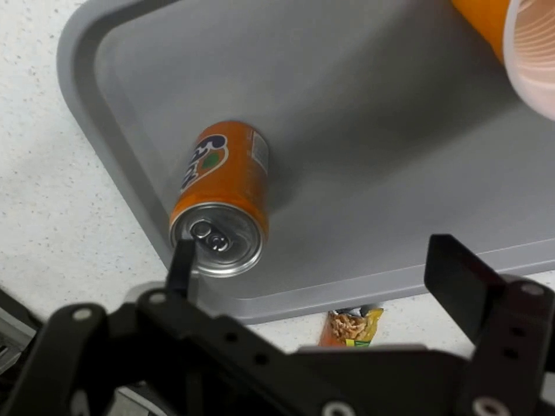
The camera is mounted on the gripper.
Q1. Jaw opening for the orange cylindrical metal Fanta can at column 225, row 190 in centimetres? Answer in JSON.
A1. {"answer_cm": 5.3}

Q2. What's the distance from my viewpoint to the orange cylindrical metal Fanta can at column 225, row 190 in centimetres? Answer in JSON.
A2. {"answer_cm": 22.8}

